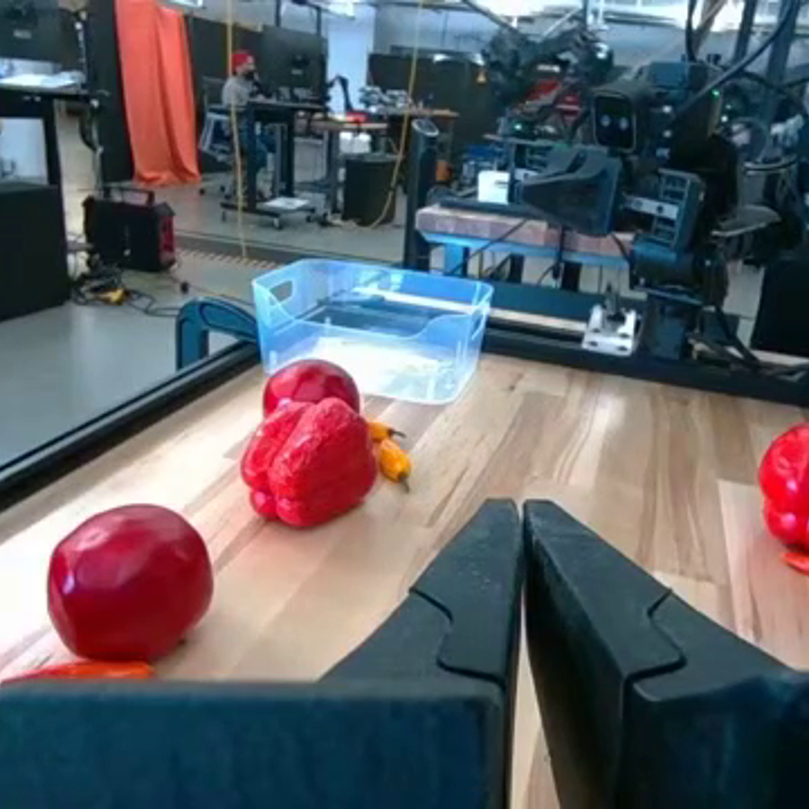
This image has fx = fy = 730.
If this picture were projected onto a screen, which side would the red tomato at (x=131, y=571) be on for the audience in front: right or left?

left

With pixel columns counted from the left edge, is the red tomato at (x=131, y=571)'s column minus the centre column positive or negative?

negative

